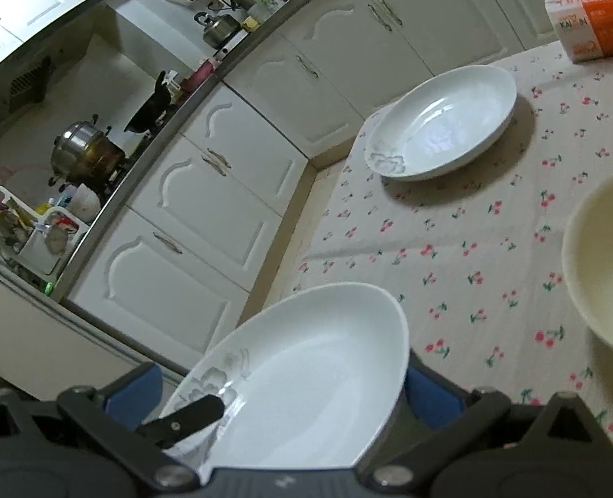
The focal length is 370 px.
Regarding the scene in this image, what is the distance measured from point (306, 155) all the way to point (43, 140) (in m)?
1.21

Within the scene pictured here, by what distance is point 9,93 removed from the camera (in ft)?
3.34

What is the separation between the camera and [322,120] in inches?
60.03

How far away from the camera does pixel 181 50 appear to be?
162.4cm

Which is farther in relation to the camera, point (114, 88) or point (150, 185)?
point (114, 88)

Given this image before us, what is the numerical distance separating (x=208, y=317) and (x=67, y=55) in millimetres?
1386

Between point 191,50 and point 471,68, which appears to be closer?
point 471,68

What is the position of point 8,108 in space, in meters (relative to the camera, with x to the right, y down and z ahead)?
(-1.196, -0.610, 1.082)

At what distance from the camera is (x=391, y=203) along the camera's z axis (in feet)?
1.13

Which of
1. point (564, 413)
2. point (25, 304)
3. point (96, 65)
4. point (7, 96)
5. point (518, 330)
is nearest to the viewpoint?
point (564, 413)

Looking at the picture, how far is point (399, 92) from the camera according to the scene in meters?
1.31

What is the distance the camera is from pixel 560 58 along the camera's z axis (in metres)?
0.28

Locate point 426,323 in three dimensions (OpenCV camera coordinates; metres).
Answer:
(0.080, 0.048, 0.235)

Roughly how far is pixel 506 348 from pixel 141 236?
1.13m

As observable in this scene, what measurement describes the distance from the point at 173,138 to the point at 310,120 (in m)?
0.59

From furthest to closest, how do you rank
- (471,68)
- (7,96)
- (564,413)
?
(7,96)
(471,68)
(564,413)

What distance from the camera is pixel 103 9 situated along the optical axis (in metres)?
1.31

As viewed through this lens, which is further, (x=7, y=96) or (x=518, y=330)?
(x=7, y=96)

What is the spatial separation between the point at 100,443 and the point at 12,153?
66.77 inches

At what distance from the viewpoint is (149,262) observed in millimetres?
1115

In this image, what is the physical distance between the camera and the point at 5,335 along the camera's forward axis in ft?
1.96

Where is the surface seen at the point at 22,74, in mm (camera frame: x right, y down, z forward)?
(-1072, -710, 1013)

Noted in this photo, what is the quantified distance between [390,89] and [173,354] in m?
1.22
